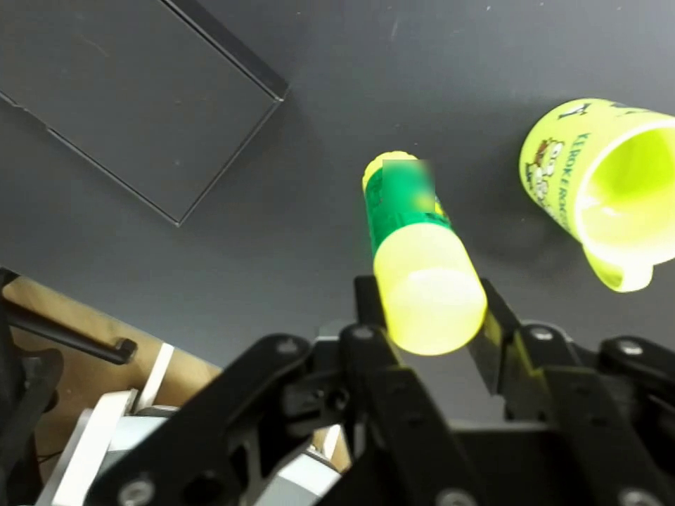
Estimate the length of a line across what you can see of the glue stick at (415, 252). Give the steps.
Physical span ≈ 2.8 cm
Edge pixels: (373, 263), (460, 242)
Span in the image = √((460 − 373)² + (263 − 242)²) = 89 px
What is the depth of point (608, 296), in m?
0.428
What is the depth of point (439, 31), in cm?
34.0
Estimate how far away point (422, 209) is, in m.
0.178
